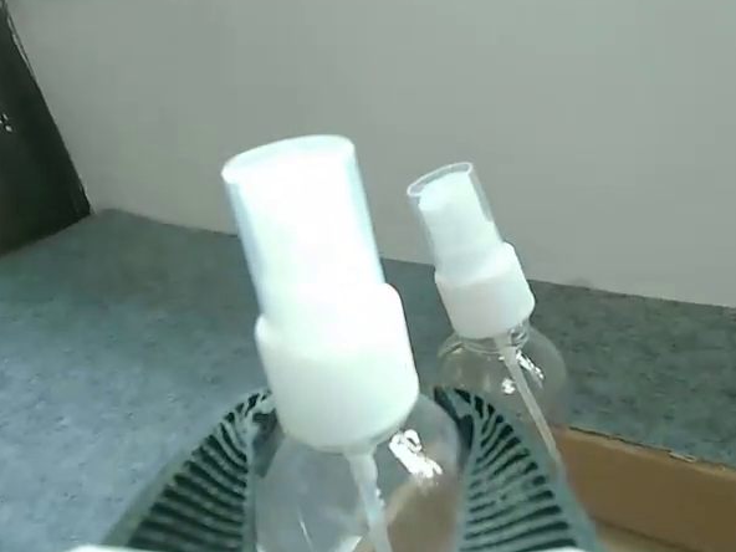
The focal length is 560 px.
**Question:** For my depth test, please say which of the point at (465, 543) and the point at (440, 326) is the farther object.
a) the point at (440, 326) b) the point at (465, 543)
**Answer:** a

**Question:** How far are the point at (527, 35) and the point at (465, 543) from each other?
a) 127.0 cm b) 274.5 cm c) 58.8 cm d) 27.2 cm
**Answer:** d

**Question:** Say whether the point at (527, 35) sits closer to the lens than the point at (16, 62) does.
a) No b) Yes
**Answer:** b

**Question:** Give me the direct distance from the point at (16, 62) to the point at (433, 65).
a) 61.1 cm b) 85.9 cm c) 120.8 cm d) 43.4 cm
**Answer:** d

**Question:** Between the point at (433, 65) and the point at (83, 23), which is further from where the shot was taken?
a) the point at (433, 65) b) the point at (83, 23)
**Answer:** b

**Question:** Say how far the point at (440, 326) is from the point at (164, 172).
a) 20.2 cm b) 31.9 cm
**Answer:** b

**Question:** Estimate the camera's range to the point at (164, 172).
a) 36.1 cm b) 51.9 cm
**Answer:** b

